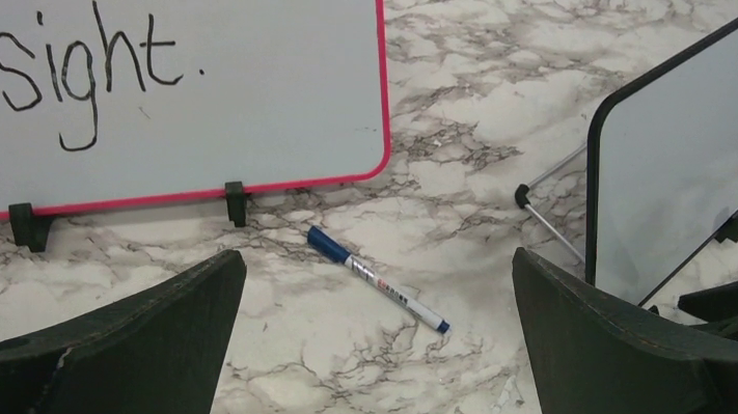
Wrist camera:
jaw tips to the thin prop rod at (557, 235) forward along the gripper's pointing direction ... 17 cm.
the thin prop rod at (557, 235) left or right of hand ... Right.
